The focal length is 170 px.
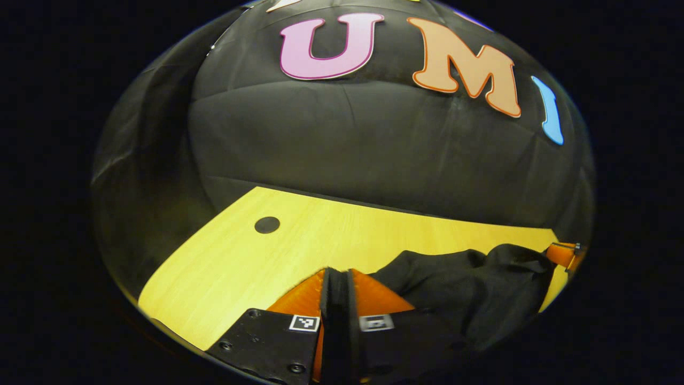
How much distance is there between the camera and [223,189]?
0.53m

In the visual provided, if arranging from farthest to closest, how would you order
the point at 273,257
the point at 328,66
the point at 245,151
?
the point at 245,151
the point at 328,66
the point at 273,257

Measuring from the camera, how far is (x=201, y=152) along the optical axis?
47.3 cm

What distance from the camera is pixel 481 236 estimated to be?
0.993 feet

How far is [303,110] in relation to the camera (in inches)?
13.84

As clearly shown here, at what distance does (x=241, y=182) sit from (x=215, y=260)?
35.6cm

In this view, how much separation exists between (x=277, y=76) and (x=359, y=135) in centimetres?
29.4

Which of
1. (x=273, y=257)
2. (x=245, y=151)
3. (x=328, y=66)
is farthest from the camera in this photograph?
(x=245, y=151)

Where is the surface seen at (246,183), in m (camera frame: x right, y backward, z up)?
(-0.308, -0.486, 0.040)

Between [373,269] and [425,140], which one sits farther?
[425,140]

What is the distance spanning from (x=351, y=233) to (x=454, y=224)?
0.26m

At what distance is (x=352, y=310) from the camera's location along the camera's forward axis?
73 millimetres

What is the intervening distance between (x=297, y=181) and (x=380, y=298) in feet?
1.32

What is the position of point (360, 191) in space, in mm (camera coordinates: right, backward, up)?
(48, -422, 8)

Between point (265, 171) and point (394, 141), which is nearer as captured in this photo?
point (394, 141)

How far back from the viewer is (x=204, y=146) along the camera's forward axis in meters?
0.46

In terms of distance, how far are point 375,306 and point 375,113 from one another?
371 mm

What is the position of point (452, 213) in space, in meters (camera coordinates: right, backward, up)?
(0.314, -0.402, -0.063)

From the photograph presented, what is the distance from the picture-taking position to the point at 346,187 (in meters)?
0.42

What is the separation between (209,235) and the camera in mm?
242

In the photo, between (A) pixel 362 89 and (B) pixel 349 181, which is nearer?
(A) pixel 362 89

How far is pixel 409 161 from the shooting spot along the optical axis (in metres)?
0.36

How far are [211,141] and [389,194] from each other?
62.2 cm
